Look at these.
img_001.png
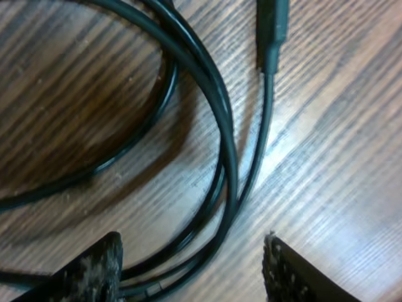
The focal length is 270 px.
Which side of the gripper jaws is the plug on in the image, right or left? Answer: right
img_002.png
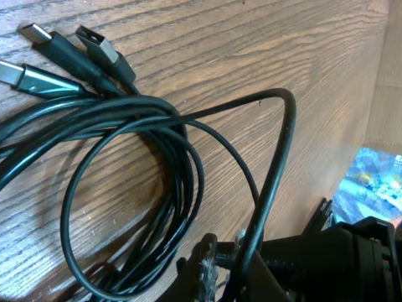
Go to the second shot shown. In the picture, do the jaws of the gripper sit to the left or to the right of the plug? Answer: right
